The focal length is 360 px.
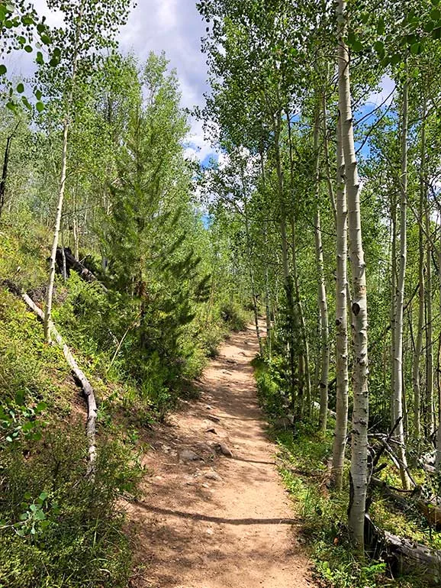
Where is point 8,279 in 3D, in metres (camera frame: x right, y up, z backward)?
(-4.88, 0.34, -8.23)

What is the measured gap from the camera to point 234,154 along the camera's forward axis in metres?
13.5

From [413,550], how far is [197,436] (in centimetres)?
418

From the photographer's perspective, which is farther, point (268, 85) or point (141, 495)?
point (268, 85)

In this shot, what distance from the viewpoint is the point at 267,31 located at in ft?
27.3

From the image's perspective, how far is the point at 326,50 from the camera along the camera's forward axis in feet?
17.0

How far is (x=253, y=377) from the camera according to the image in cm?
1405

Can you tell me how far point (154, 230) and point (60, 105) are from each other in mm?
2824

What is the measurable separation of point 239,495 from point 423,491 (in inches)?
101

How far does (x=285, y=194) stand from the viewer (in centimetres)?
900

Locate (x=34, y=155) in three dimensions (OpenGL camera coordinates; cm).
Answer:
(-663, 494, -1281)

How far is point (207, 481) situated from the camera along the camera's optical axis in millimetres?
5684

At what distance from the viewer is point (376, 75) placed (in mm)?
7047

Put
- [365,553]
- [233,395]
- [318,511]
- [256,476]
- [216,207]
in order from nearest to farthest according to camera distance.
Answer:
[365,553] < [318,511] < [256,476] < [233,395] < [216,207]

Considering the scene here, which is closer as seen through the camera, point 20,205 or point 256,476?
point 256,476

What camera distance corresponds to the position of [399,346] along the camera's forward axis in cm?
704

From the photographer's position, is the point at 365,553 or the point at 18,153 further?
the point at 18,153

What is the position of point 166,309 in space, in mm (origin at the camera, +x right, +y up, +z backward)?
(-1207, -351, -8055)

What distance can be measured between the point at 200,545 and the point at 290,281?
6.03 metres

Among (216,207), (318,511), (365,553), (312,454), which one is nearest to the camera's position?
(365,553)

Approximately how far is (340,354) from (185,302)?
14.3 feet

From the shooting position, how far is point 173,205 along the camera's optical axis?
16.8 metres

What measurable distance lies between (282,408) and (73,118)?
8.31m
